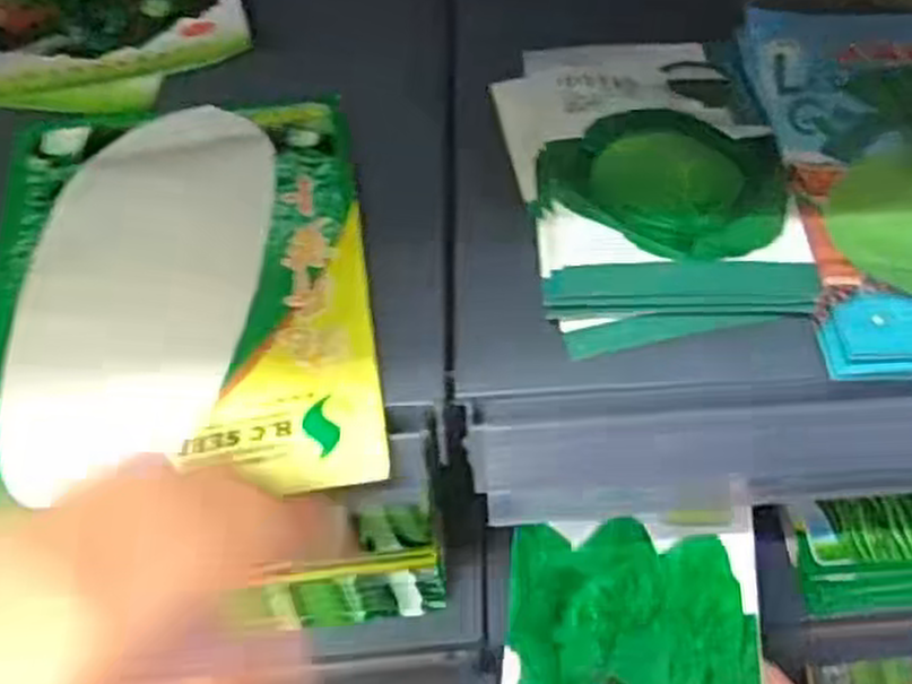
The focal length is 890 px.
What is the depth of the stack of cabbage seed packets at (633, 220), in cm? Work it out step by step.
Edge pixels: (606, 45), (681, 337)
Actual size ~ 12.0 cm
Size in pixels = sqrt((681 - 606)**2 + (337 - 45)**2) = 301 px
Distance from the camera = focal length * actual size / size in pixels = 890 * 12.0 / 301 = 35.5 cm
